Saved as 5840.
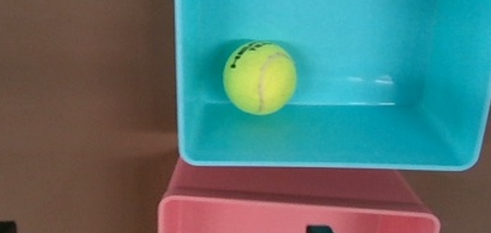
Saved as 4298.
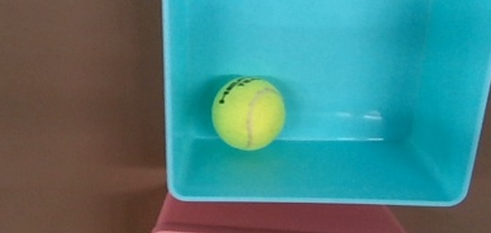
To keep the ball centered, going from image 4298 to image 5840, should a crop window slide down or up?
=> up
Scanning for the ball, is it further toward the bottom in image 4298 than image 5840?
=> yes
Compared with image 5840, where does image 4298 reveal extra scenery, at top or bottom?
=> top
